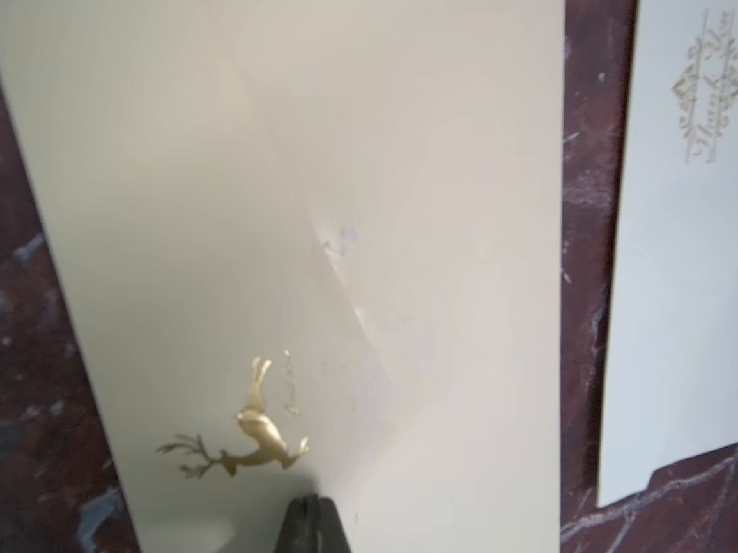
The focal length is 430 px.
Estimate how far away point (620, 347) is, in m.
0.12
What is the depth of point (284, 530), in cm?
8.3
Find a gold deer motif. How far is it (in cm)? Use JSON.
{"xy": [253, 419], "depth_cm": 8.9}
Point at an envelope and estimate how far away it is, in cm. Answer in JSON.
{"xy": [278, 65], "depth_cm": 7.7}
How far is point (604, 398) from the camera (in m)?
0.12
